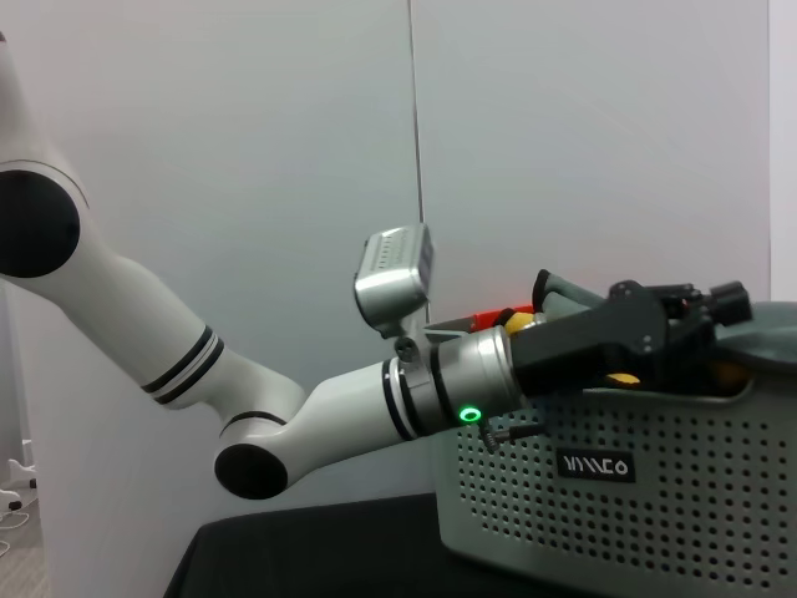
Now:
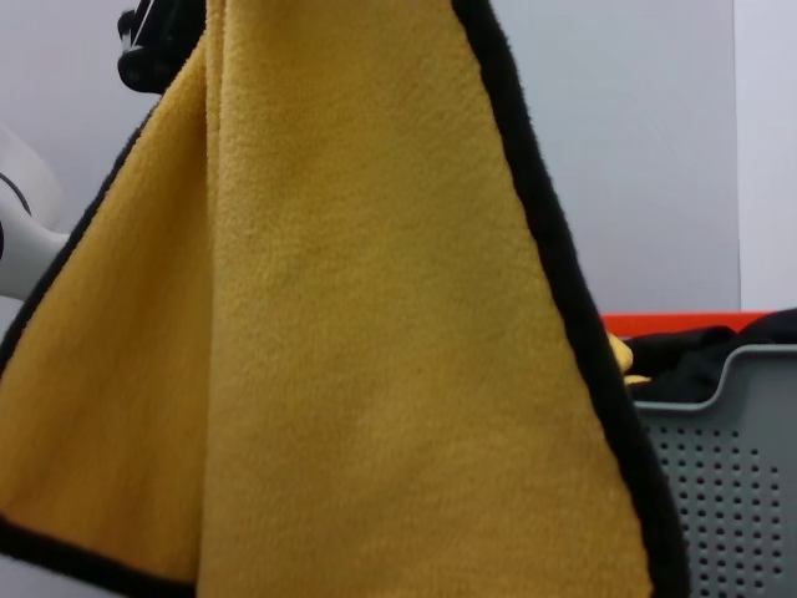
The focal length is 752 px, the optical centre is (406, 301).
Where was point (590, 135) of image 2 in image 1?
[624, 124]
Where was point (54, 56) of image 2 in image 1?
[101, 49]
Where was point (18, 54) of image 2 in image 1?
[66, 47]
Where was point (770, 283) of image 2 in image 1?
out of view
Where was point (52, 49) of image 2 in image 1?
[100, 42]
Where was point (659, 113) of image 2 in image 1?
[692, 103]
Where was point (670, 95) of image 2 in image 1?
[704, 84]
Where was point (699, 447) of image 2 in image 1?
[728, 438]
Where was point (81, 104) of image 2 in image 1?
[128, 96]
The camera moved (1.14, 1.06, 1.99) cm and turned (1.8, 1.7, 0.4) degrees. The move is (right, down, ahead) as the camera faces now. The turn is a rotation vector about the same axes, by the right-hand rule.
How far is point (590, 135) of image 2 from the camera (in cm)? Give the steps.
In image 1: (624, 124)
Lens distortion: small
With the camera's turn undone = (624, 124) rotated by (-1.8, -1.7, -0.4) degrees = (597, 149)
Parallax in y = 149 - 135 = 14 px
Pixels from centre = 149 - 301 = -152 px
Depth = (focal length * move down - pixels from centre * move ahead) / parallax = (752 * 1.06 - (-152) * 1.99) / 14 = (797.12 - (-302.48)) / 14 = 1099.6 / 14 = 78.5 cm
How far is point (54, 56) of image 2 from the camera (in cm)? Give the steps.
In image 1: (101, 49)
Lens distortion: small
With the camera's turn undone = (101, 49) rotated by (-1.8, -1.7, -0.4) degrees = (76, 74)
Parallax in x = 76 - 54 = 22 px
Pixels from centre = 76 - 406 = -330 px
Depth = (focal length * move right - pixels from centre * move ahead) / parallax = (752 * 1.14 - (-330) * 1.99) / 22 = (857.28 - (-656.7)) / 22 = 1513.98 / 22 = 68.8 cm
